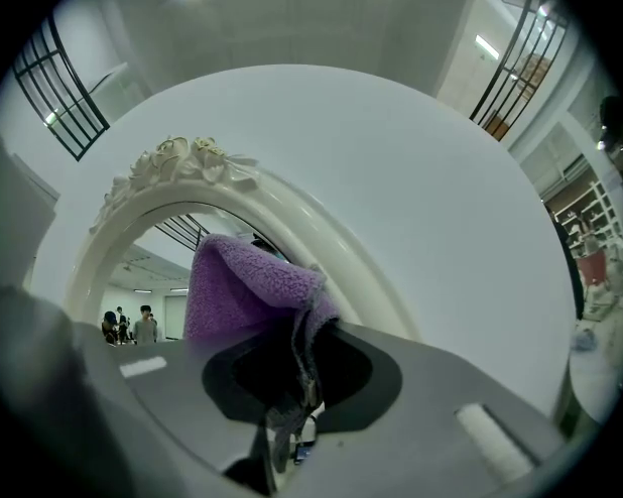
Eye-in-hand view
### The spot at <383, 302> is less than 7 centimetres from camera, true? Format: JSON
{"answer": false}

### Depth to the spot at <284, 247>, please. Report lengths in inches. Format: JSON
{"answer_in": 4.3}

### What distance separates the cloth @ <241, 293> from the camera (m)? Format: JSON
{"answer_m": 0.095}

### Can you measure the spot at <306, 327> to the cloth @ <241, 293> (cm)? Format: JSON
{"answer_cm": 4.8}

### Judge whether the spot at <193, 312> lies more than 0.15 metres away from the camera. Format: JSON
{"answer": false}

